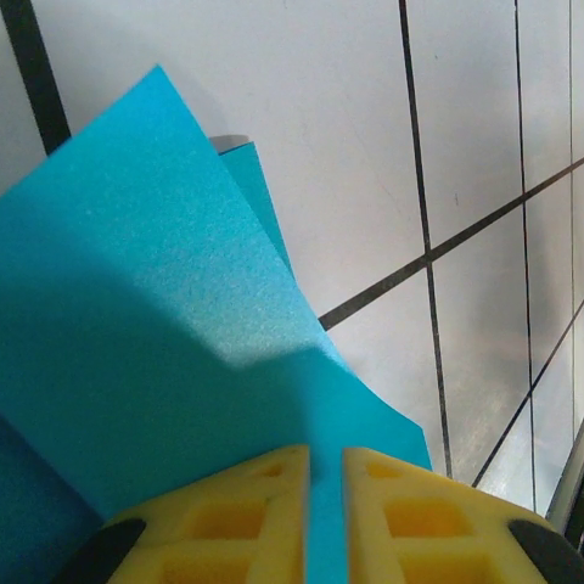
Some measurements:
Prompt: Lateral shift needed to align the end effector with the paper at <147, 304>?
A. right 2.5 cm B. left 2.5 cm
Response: B

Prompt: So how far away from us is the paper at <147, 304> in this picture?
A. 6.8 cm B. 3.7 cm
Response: A

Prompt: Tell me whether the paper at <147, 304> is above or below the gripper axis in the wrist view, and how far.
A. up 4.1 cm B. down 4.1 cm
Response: A

